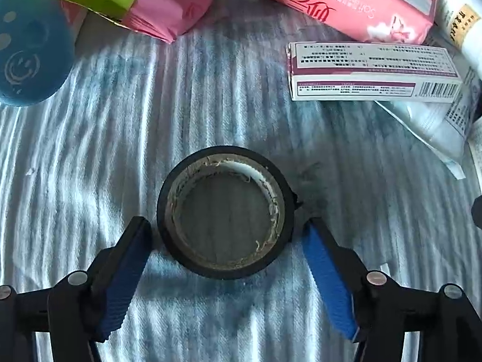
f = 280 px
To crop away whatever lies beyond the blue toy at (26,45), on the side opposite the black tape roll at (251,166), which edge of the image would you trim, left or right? left
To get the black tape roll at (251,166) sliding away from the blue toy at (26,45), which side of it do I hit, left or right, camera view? left
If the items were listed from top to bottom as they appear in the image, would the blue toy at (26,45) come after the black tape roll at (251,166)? no
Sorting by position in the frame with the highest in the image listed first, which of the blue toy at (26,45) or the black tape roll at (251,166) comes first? the blue toy
